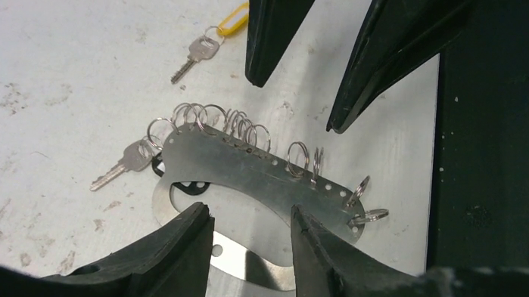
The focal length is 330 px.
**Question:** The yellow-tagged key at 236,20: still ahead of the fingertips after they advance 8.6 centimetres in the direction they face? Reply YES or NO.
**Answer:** YES.

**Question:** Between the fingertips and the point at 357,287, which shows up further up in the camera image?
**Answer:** The fingertips.

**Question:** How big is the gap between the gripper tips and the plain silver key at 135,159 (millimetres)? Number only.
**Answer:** 133

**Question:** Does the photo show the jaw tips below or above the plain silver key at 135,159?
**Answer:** Below.

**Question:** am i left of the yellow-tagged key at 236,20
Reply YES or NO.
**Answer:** NO.

